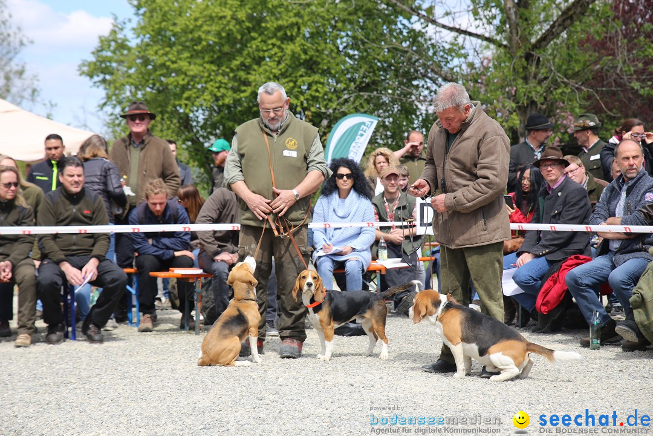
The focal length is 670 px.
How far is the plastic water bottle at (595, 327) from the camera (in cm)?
618.8
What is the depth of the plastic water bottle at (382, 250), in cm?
893.0
